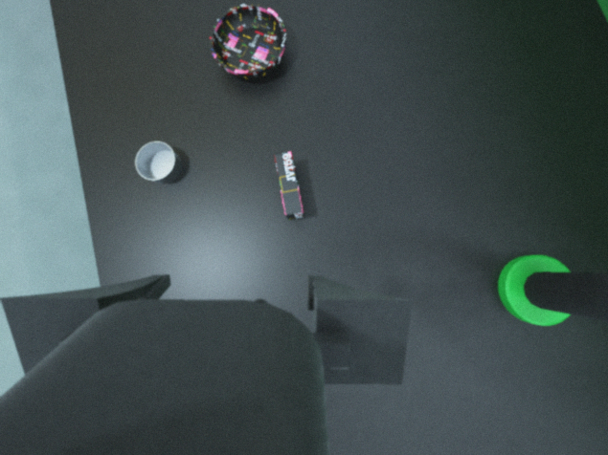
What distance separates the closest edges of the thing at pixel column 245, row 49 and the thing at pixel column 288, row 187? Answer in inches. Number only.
5
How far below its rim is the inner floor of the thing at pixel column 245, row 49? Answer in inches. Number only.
1
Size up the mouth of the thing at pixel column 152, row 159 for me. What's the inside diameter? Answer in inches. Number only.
2
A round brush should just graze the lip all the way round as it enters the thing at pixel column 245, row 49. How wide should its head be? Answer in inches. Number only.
4
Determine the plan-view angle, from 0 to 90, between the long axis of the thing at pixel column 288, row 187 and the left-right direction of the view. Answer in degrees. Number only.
79
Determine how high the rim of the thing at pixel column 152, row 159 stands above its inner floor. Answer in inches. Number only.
1
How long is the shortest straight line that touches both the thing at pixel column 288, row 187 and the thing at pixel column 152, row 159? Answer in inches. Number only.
6
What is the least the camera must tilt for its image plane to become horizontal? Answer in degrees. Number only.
9
